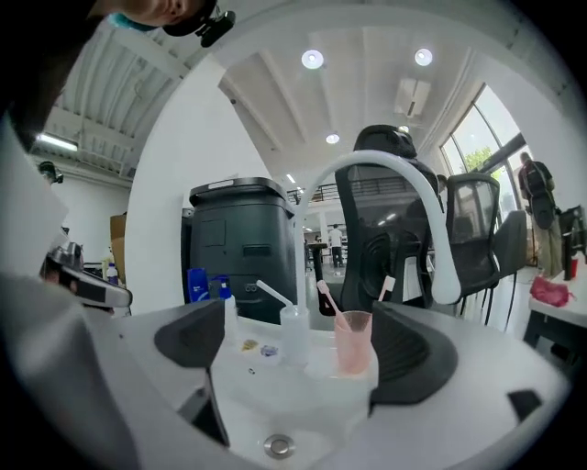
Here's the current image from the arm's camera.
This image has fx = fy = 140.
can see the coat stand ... No.
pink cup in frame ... Yes.
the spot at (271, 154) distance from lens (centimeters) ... 525.4
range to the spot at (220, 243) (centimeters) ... 59.4
